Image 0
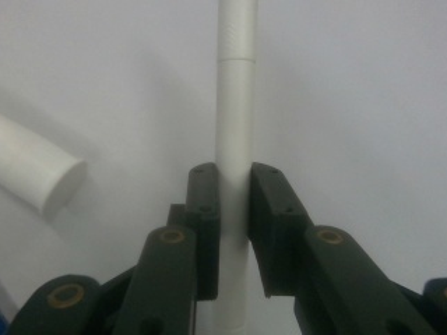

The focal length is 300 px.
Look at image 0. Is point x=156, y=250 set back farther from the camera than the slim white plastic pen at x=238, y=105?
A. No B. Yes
A. No
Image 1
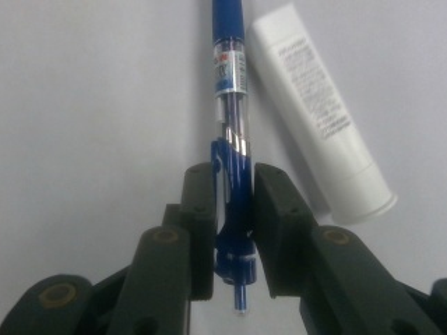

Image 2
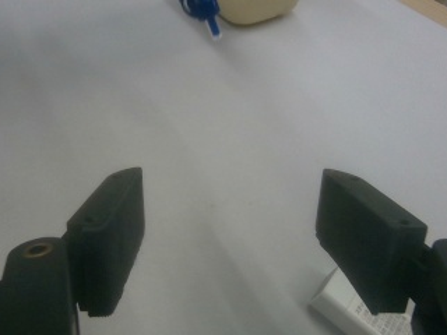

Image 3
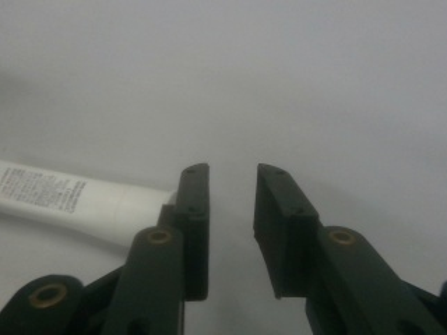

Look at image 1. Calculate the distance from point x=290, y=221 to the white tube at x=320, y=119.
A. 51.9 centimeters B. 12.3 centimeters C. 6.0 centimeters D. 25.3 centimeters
C. 6.0 centimeters
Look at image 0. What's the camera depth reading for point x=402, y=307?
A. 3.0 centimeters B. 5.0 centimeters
B. 5.0 centimeters
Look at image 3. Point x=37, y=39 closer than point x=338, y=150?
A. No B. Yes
A. No
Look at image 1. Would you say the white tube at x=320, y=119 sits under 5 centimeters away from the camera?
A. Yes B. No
B. No
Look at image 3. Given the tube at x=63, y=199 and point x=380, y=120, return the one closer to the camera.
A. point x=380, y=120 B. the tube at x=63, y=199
B. the tube at x=63, y=199
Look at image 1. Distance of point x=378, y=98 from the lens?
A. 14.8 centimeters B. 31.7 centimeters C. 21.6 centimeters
A. 14.8 centimeters
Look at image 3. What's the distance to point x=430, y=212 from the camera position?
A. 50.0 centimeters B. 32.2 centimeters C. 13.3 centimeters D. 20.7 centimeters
C. 13.3 centimeters
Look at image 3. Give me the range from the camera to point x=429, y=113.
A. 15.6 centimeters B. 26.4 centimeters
A. 15.6 centimeters
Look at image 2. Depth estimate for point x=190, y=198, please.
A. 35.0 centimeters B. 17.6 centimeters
B. 17.6 centimeters
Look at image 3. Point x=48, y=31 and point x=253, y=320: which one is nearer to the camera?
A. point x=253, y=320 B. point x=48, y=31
A. point x=253, y=320
